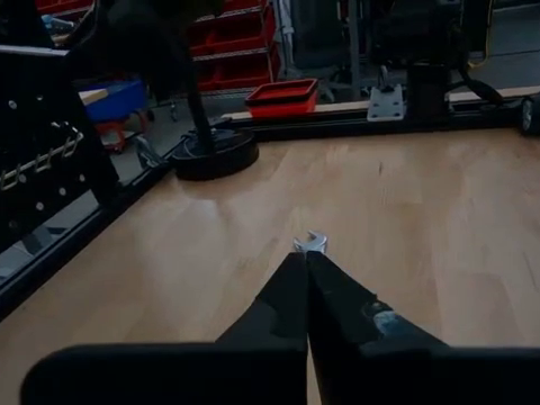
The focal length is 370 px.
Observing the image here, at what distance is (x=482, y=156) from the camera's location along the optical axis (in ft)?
1.375

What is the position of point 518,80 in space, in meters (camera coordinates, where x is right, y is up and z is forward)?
(2.115, 1.041, 3.078)

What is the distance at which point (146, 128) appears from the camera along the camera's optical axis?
11.305 ft

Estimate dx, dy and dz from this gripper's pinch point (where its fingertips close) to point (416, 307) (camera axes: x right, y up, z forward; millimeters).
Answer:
(90, -52, 137)

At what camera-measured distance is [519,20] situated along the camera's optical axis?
4.249 metres

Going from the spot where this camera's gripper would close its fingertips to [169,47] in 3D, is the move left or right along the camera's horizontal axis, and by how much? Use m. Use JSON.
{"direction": "left", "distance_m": 0.081}

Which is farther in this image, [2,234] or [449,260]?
[2,234]

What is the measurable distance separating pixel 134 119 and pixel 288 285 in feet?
12.030

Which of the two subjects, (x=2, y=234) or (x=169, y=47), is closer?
(x=169, y=47)

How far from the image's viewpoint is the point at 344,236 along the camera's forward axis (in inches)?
13.04

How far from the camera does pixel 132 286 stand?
12.63 inches

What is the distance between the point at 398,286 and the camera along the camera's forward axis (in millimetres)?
267

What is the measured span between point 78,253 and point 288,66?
346.6cm

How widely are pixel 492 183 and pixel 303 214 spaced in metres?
0.194

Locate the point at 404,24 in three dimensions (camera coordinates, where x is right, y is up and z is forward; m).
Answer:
(0.169, 0.224, 0.457)

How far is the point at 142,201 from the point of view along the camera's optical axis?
1.547ft

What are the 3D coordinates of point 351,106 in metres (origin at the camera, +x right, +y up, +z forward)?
(0.140, 0.165, 0.627)

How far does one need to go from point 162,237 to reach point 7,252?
14.4 centimetres

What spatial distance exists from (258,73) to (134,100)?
3.717 ft

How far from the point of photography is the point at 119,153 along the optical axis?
10.203ft

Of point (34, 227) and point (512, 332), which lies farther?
point (34, 227)

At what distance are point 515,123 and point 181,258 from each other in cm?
45.1

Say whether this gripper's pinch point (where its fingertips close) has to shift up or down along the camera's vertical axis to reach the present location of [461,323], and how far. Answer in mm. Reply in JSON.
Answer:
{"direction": "down", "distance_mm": 57}

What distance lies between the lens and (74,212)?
1.421ft

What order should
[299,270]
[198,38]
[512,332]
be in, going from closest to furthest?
[299,270]
[512,332]
[198,38]

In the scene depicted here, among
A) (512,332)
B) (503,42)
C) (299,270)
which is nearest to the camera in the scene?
(299,270)

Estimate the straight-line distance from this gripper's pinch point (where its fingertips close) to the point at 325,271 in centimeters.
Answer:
2.1
